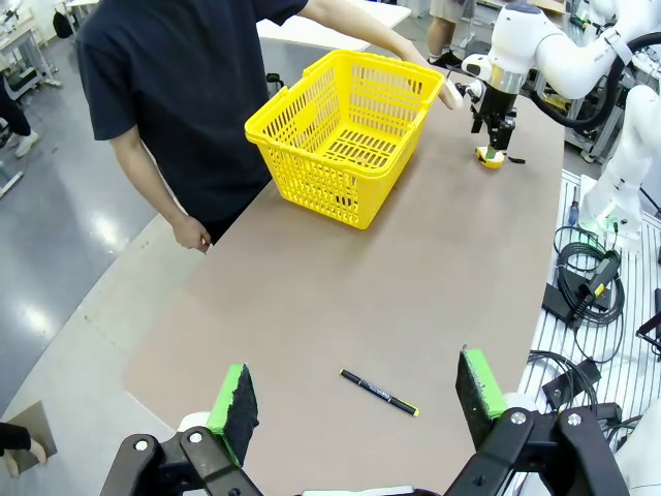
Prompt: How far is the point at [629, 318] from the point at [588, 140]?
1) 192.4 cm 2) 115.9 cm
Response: 1

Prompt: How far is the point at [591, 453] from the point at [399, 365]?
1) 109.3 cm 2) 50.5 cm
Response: 2

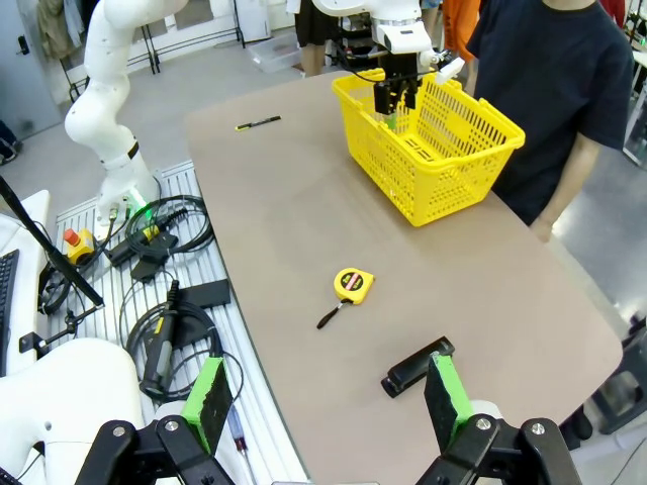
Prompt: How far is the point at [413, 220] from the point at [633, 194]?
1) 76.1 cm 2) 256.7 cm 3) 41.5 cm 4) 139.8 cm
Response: 2

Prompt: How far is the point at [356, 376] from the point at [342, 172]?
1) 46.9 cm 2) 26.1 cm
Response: 1

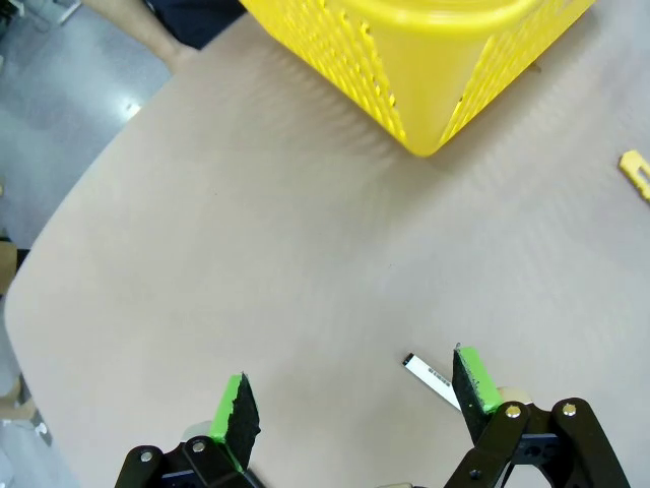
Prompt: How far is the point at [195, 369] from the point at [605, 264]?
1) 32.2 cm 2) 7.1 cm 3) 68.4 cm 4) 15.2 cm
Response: 1

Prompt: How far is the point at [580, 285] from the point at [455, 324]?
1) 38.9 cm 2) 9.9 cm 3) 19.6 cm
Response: 2

